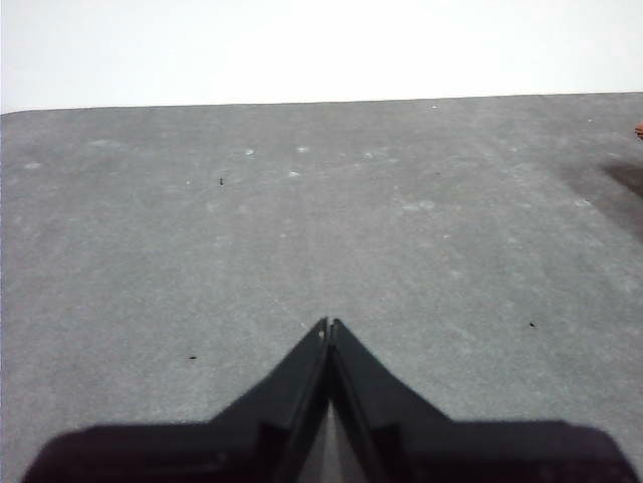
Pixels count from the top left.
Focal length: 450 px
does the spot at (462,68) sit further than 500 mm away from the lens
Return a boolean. true
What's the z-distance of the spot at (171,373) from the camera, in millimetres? 261 mm
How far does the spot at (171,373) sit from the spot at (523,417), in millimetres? 194 mm
